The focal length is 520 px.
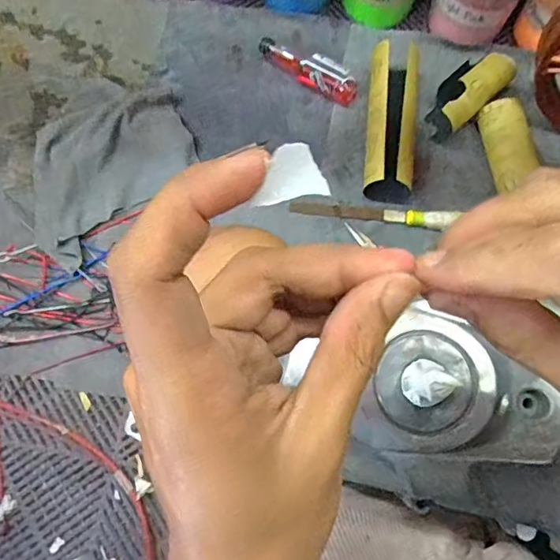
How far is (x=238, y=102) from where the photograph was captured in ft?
3.084

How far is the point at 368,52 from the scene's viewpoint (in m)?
0.998

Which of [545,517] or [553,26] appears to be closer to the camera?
[545,517]

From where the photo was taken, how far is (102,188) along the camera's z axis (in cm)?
87.6

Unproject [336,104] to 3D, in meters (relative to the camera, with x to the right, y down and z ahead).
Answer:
(0.103, -0.322, 0.949)

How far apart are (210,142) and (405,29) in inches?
17.88

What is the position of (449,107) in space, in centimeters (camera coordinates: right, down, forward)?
(29.3, -29.8, 89.5)

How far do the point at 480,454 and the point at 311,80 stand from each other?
0.799 metres

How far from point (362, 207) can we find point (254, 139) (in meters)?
0.232

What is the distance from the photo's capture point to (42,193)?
2.867 feet

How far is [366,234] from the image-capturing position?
88.7cm

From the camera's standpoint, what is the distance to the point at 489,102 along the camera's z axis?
3.001 feet

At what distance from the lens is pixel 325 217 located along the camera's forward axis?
0.887 metres

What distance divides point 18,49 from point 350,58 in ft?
2.058

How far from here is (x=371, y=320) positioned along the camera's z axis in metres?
0.160

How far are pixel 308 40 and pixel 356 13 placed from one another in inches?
4.02

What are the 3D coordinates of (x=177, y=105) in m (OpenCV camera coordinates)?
(-0.185, -0.315, 0.932)

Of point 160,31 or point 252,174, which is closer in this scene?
point 252,174

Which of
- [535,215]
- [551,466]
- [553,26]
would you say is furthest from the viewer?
[553,26]

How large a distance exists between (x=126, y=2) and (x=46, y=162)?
0.390 meters

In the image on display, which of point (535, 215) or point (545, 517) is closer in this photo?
point (535, 215)

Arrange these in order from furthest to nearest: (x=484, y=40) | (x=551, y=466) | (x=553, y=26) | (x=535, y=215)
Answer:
(x=484, y=40), (x=553, y=26), (x=551, y=466), (x=535, y=215)

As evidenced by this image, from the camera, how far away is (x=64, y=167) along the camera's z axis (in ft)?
2.880
